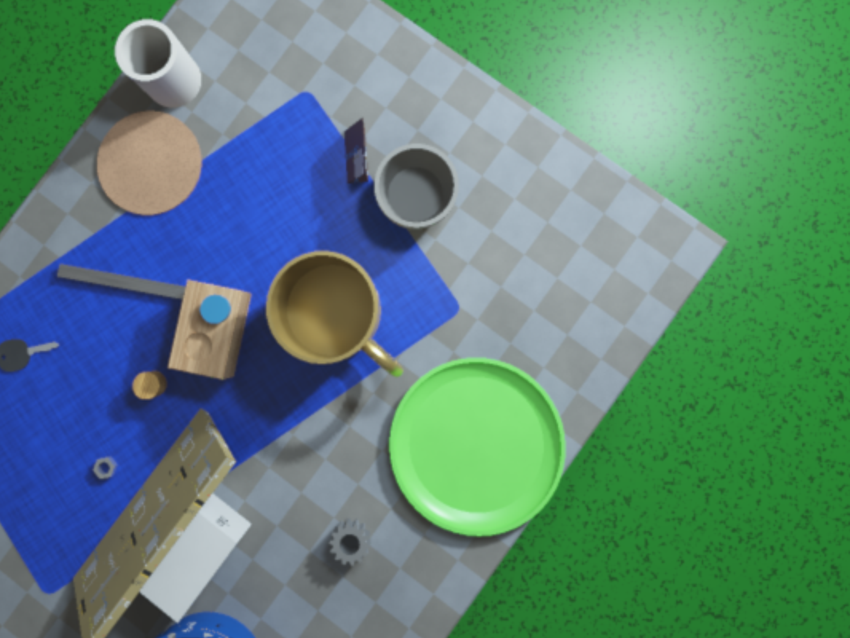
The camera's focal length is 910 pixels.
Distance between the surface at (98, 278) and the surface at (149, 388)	10.6 cm
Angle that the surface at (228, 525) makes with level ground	89°
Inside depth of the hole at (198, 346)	0.5 cm
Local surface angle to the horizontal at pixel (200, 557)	0°
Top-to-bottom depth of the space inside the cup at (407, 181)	4.9 cm
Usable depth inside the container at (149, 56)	8.3 cm
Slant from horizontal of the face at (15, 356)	0°
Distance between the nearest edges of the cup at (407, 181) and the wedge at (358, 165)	0.8 cm
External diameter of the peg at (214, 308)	2.3 cm
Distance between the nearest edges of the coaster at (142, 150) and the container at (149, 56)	0.6 cm
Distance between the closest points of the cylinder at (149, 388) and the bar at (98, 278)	6.4 cm
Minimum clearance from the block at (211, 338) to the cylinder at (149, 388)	1.8 cm
